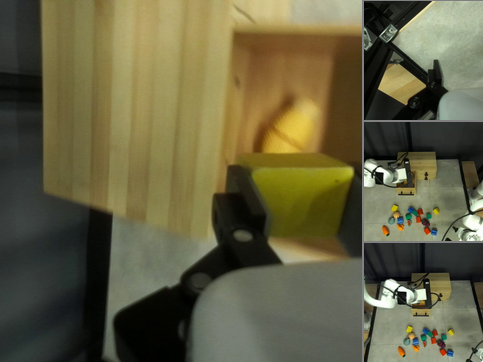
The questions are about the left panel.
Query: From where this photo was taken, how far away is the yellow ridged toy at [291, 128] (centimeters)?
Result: 36.8
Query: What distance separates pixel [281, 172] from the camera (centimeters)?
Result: 13.9
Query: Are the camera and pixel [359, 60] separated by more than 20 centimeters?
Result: Yes
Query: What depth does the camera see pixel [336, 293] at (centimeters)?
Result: 7.6
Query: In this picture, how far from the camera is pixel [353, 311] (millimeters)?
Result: 72
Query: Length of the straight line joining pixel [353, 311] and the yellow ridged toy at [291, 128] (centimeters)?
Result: 31.6
